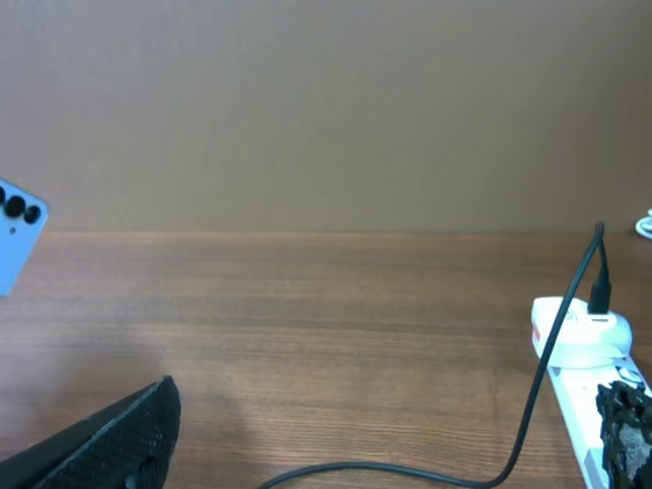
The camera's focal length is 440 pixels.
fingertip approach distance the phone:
182 mm
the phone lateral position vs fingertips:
Left by 243 mm
